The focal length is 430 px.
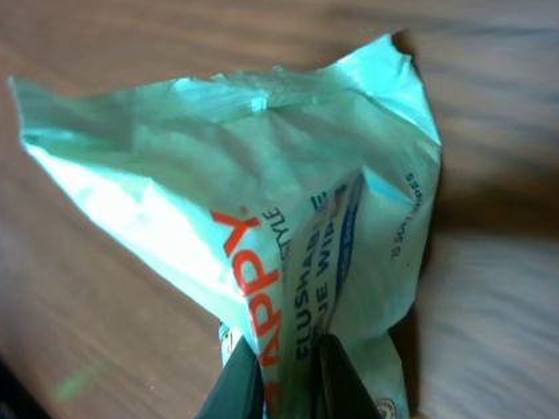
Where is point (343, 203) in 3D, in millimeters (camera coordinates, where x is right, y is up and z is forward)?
(13, 1, 86)

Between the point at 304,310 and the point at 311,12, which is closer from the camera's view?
the point at 304,310

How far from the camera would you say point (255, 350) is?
0.247 ft

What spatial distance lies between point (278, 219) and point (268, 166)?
0.044 ft

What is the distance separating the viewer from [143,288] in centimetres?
20.8

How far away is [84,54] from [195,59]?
0.062 meters

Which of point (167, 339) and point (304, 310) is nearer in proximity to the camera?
point (304, 310)

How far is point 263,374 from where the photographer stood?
0.076m

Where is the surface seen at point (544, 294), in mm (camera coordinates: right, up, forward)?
(59, -19, 94)

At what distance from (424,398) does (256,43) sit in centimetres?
11.2

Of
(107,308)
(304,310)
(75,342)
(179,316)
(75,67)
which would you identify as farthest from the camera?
(75,342)

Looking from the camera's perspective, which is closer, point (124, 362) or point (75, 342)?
point (124, 362)

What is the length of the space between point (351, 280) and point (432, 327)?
0.036 m

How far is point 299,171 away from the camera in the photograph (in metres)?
0.083

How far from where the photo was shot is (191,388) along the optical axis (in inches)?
8.53

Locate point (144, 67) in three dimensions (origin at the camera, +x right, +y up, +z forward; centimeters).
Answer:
(-4.6, 4.9, 14.8)

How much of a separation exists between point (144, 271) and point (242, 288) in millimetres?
140

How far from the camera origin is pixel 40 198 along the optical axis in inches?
9.55

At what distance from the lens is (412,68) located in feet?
0.303

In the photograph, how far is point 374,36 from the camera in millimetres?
96

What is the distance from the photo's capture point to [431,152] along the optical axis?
95mm

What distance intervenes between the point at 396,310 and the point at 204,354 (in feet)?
0.369

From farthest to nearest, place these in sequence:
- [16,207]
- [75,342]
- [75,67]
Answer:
[75,342] → [16,207] → [75,67]
